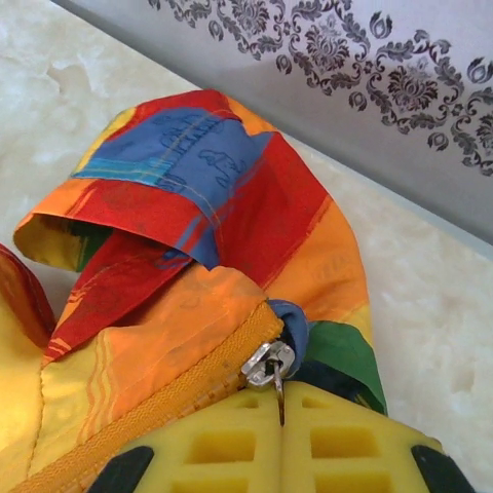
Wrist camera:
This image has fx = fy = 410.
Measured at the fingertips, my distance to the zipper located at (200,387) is 0.02 metres.
